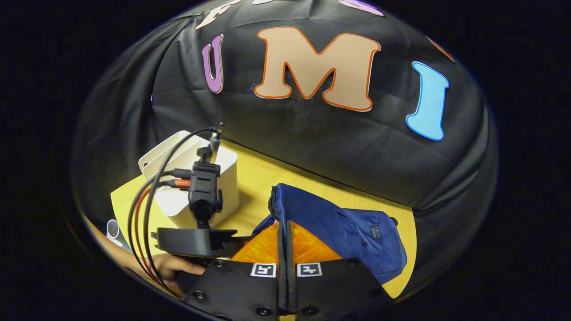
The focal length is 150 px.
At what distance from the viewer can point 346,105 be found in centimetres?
34.7

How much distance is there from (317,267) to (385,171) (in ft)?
1.602

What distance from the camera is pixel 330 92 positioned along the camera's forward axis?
341 mm

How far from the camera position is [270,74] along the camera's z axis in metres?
0.360

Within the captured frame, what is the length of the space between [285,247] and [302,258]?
0.068ft

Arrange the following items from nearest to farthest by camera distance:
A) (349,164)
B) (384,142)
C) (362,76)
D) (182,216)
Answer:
(182,216) < (362,76) < (384,142) < (349,164)

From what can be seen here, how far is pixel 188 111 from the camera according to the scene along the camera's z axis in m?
0.579

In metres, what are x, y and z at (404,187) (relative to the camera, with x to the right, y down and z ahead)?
(0.462, 0.103, 0.410)

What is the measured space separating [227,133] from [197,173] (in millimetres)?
501

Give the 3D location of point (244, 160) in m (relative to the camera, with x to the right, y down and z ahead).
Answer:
(-0.188, -0.022, 0.630)

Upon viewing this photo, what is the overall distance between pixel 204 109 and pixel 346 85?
2.003 ft

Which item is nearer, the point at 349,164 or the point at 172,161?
the point at 172,161

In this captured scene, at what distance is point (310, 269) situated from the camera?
6.1 centimetres

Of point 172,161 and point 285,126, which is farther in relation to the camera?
point 285,126

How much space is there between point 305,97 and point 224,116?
1.187 feet

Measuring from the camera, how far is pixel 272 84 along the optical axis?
38.6cm

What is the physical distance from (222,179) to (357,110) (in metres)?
0.404

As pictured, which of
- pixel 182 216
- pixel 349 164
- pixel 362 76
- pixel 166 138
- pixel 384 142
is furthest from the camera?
pixel 166 138

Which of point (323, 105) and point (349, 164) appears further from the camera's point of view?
point (349, 164)

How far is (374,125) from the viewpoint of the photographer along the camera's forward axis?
0.345 m

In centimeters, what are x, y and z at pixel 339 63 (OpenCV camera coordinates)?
(14.1, -30.4, 26.8)

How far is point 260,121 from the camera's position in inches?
19.97

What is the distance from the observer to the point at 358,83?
0.947 ft
